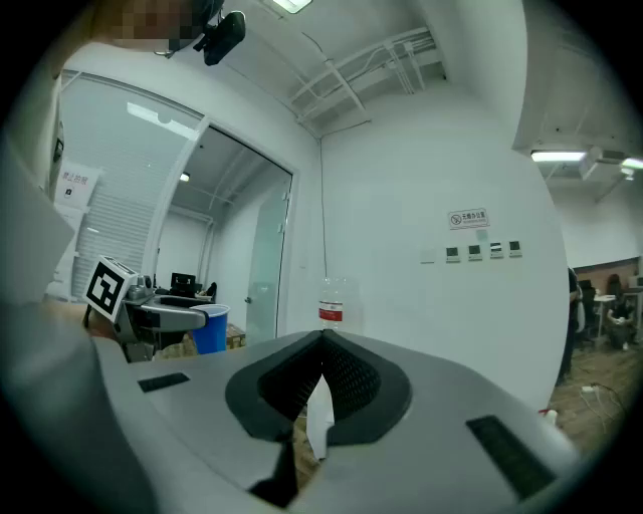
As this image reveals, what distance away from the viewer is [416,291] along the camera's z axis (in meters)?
0.842

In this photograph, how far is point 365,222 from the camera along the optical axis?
114.8 cm

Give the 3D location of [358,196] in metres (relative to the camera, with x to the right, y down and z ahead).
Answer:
(0.309, -0.510, 1.231)

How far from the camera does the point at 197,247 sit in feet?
11.018

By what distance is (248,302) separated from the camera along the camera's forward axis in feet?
6.294

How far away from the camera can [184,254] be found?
10.096 feet

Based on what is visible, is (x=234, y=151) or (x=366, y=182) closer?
(x=366, y=182)

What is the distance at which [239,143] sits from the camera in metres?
1.003

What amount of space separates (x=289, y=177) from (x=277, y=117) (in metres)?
0.709

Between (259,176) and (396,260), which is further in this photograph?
(259,176)

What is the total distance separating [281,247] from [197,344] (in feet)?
3.726

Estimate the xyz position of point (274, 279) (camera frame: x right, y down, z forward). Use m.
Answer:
(-0.423, 0.213, 1.320)

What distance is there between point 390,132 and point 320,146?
0.896 m

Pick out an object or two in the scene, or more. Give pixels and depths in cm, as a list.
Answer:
- cup (209, 329): 18.2 cm

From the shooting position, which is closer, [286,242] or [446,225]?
[446,225]

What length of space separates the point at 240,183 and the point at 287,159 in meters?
2.236

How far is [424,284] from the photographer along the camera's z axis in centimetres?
82.0

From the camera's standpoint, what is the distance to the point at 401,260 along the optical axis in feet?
3.069
